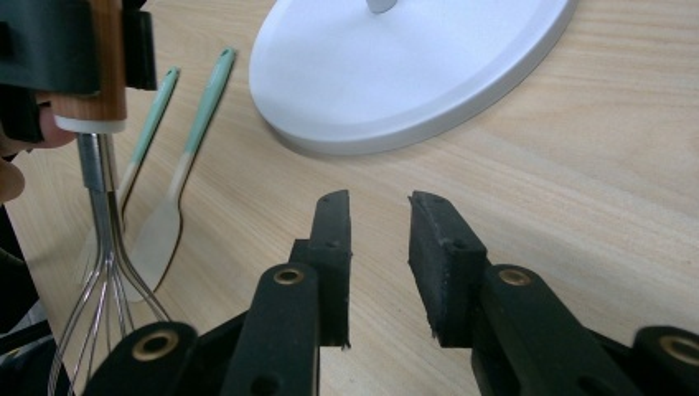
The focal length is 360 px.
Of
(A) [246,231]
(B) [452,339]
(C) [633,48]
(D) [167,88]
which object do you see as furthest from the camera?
(D) [167,88]

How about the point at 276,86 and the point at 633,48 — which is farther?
the point at 276,86

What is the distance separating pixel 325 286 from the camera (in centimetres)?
7.4

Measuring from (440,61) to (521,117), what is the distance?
0.049 meters

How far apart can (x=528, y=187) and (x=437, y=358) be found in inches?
3.03

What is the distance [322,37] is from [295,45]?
21 millimetres

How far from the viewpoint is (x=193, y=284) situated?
8.13 inches

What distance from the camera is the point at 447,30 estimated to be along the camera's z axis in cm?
18.6

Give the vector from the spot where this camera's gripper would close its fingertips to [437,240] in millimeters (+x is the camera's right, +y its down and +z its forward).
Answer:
(11, 1, -32)

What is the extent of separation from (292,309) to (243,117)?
0.219 metres

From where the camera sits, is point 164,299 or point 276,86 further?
point 276,86

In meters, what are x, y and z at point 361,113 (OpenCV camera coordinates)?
(0.007, -0.045, 0.189)

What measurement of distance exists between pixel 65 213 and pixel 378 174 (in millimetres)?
296

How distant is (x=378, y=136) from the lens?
0.177 m

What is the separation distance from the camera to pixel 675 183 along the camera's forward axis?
0.123m

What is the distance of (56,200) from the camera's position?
33.1cm

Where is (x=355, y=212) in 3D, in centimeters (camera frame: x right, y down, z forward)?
(0.4, 0.7, 17.8)

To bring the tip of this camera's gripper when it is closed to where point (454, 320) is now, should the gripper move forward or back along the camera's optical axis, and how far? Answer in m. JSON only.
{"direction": "back", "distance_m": 0.034}

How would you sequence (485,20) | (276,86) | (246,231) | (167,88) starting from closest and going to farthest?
(485,20) < (246,231) < (276,86) < (167,88)

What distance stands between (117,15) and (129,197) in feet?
0.715

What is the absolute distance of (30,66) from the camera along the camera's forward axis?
88mm

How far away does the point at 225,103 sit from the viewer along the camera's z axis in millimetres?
274

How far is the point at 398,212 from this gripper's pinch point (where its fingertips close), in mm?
57

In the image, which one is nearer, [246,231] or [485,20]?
[485,20]

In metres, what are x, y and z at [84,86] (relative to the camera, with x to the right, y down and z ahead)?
(-0.068, -0.029, 0.091)

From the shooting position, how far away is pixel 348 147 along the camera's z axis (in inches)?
7.43

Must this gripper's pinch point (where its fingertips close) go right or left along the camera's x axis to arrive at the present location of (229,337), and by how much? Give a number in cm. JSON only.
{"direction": "left", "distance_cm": 3.1}
